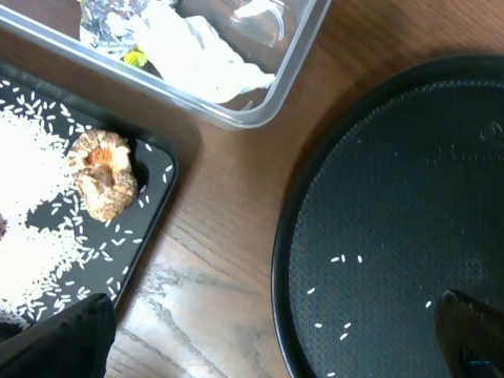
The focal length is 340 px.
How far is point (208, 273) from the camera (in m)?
0.270
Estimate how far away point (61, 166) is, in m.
0.254
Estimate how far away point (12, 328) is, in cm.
24.9
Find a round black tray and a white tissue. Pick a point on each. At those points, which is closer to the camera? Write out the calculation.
Round black tray: pixel (449, 197), depth ≈ 29.1 cm
White tissue: pixel (201, 66), depth ≈ 24.4 cm
Depths: 24.4 < 29.1
Closer: white tissue
